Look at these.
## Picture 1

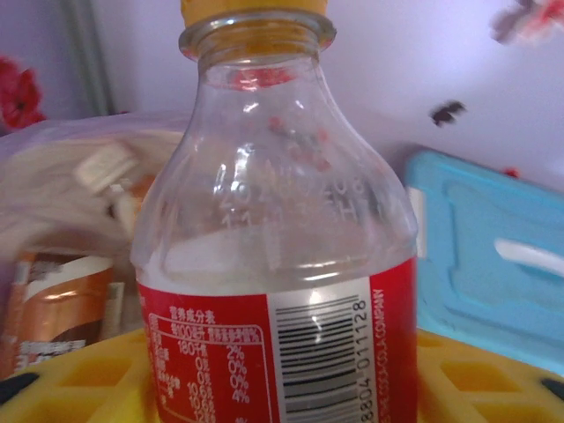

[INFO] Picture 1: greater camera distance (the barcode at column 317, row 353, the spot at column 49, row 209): spot at column 49, row 209
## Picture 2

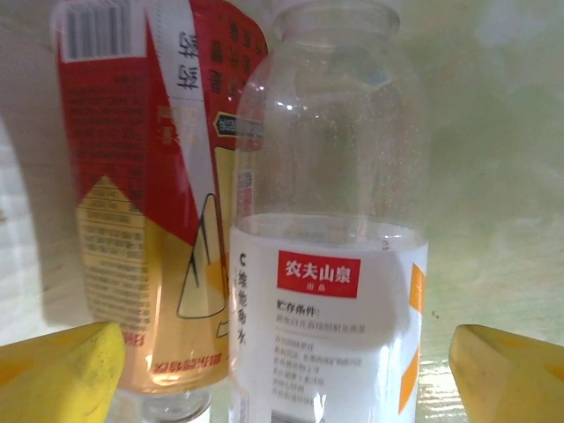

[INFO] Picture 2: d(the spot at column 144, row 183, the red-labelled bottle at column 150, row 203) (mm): 6
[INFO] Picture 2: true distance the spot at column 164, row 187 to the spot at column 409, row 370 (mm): 91
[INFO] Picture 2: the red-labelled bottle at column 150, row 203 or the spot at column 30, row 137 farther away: spot at column 30, row 137
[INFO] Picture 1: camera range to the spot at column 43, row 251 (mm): 229
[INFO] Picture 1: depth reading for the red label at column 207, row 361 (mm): 59
